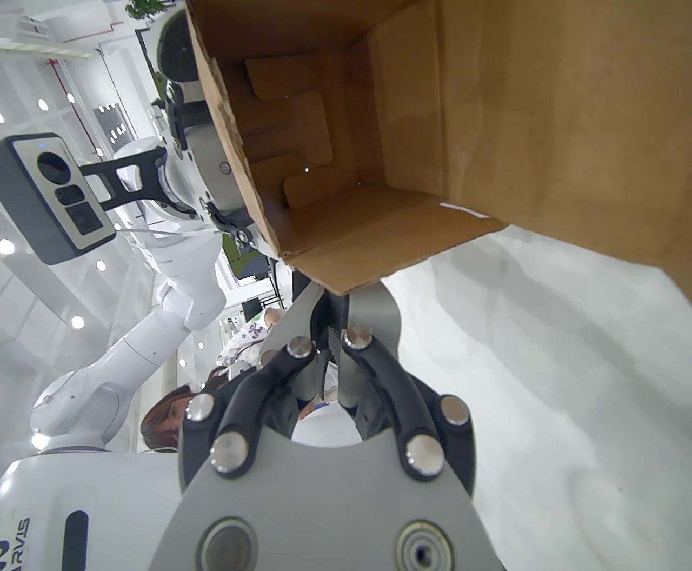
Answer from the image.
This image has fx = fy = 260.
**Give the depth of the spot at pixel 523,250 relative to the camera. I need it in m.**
approx. 0.085 meters

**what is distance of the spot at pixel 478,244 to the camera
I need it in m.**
approx. 0.104 meters

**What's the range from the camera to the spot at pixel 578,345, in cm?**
approx. 7.7 centimeters

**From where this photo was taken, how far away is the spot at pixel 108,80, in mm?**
approx. 5005 millimeters

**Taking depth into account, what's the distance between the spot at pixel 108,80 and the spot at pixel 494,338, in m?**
approx. 8.056 meters

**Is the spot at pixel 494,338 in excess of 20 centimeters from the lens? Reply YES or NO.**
NO

